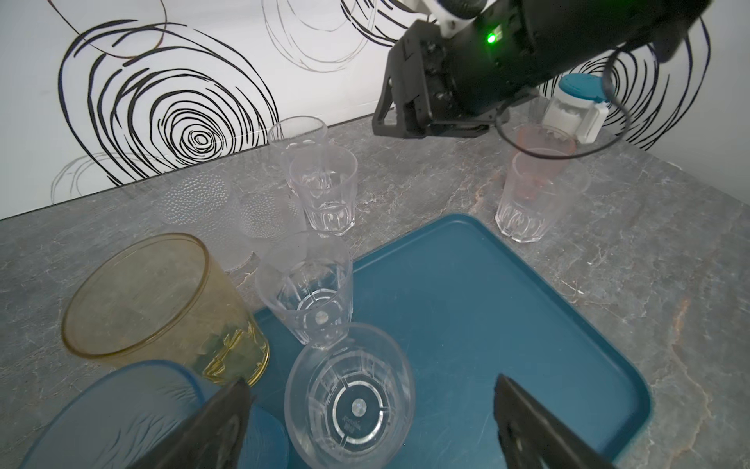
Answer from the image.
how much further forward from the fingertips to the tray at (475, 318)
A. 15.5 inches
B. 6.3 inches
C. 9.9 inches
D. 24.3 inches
B
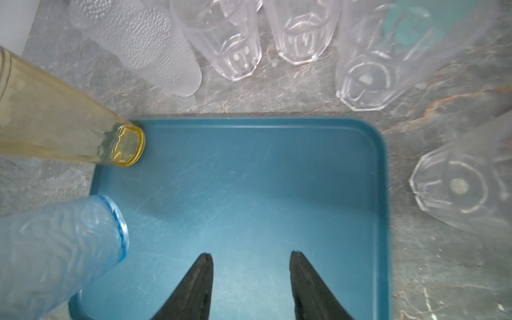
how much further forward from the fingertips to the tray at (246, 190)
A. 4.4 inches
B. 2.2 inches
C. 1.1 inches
A
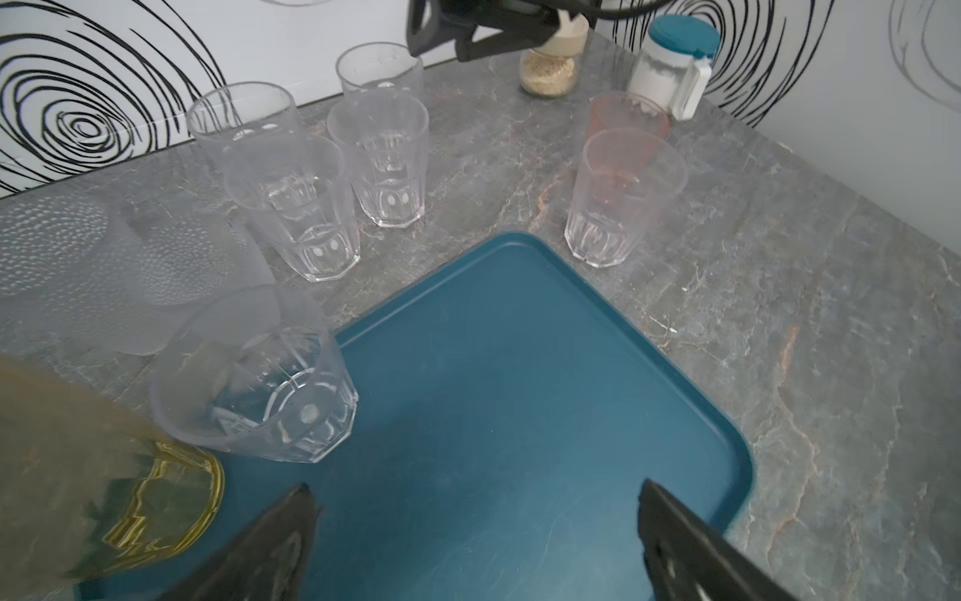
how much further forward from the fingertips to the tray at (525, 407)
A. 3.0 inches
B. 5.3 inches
B
